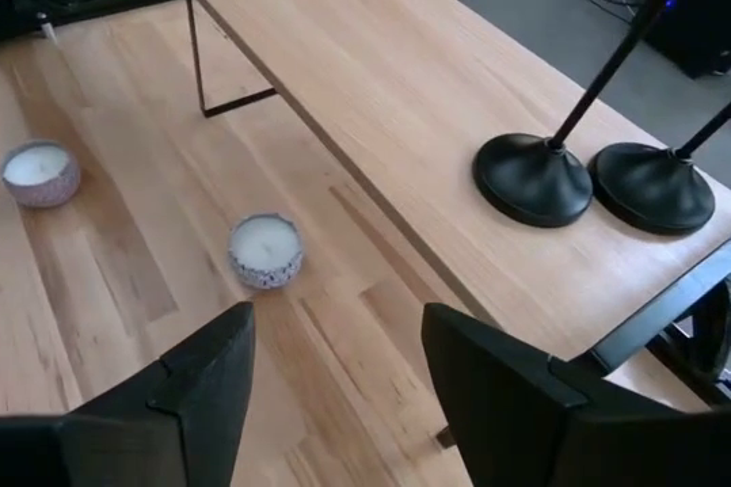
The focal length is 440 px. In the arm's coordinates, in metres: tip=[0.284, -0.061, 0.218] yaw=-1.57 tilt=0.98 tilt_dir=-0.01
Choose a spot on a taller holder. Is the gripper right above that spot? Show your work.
Taller holder: at (530, 175)
Where the gripper would land: (314, 470)
Offset right in the picture ≈ 0.116 m
Offset up in the picture ≈ 0.127 m
Picture right, in the arm's axes = (cos(yaw), sin(yaw)) = (cos(-1.57), sin(-1.57)) = (0.001, -1.000)
Picture up, in the arm's axes = (-sin(yaw), cos(yaw)) = (1.000, 0.001)
Move = offset right * picture right + offset up * picture up = 0.116 * (0.001, -1.000) + 0.127 * (1.000, 0.001) = (0.127, -0.116) m
New position = tip + move = (0.284, -0.061) + (0.127, -0.116) = (0.411, -0.177) m
Length of the move = sqrt(0.127^2 + (-0.116)^2) = 0.172 m
Lined up (within 0.02 m)? 0.172 >= 0.02, so no
